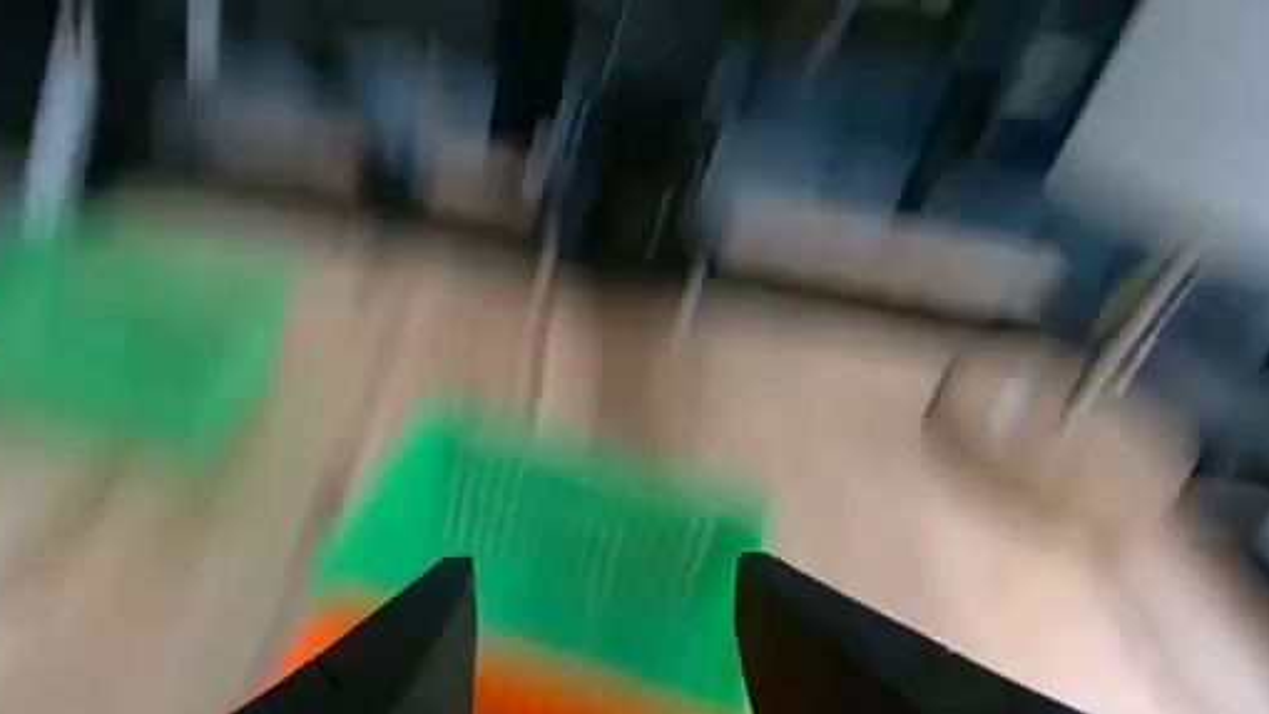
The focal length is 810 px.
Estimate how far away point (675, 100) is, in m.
0.511
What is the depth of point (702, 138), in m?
0.530
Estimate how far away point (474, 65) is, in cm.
88.8
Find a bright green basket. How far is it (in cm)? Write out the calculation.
Pixel: (603, 543)
Endpoints: (530, 644), (589, 448)
Span in pixels = sqrt((589 - 530)^2 + (644 - 448)^2) = 205 px
True span ≈ 8.5 cm
Depth = focal length * true span / span in pixels = 810 * 8.5 / 205 = 33.6 cm
